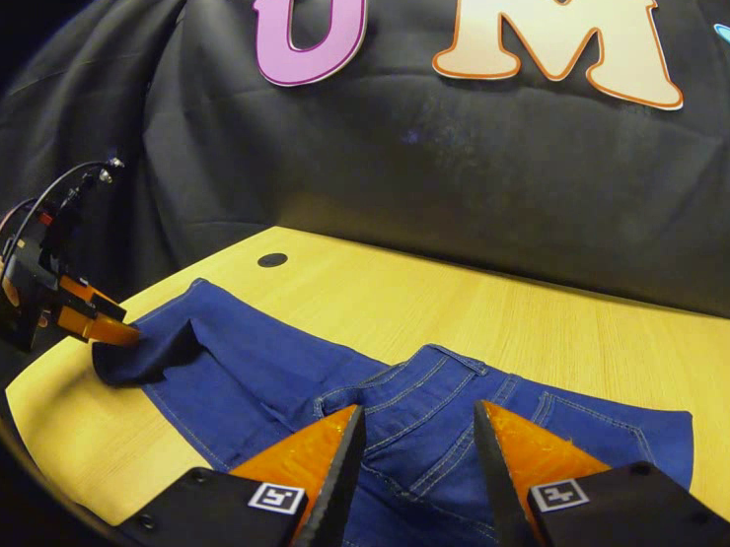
The camera's distance to the waist at (443, 421) comes out to 227mm.
The spot at (358, 77) sits 416mm from the camera.
Seen from the camera, the spot at (303, 415) lies at a depth of 252mm.
Comparing the spot at (540, 151) and the spot at (237, 92), the more distant object is the spot at (237, 92).
